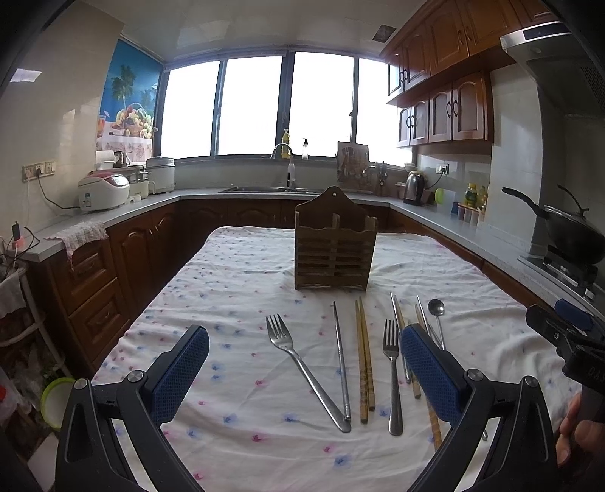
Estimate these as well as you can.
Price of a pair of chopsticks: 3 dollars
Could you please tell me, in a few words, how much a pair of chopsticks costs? 3 dollars
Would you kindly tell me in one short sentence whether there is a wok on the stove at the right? Yes, there is a dark wok on the stove.
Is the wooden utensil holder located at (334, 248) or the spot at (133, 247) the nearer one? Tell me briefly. Pretty sure it's the wooden utensil holder located at (334, 248).
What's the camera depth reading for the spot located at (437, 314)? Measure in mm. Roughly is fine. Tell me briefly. 359 millimetres or so.
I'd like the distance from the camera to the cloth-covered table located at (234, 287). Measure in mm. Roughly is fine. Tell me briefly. It's roughly 414 millimetres from the lens.
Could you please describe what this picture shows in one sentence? The picture shows a kitchen with wooden cabinets and bright windows, where cutlery, chopsticks and a brown slatted holder sit on a table covered with a patterned white cloth, with black gripper jaws in the foreground.
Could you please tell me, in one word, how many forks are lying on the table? Two
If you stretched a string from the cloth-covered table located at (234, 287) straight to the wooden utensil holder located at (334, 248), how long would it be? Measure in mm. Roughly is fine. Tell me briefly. Estimated: 197 millimetres.
